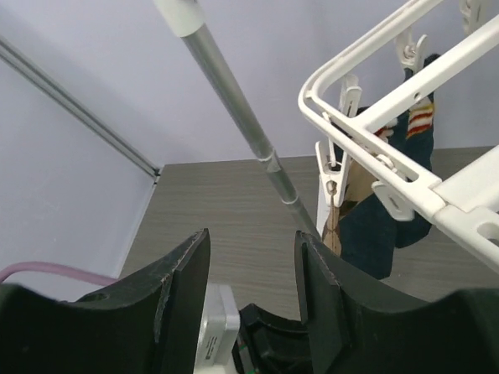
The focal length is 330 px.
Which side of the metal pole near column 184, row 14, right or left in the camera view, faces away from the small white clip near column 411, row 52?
Left

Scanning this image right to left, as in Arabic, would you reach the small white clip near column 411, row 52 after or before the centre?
Before

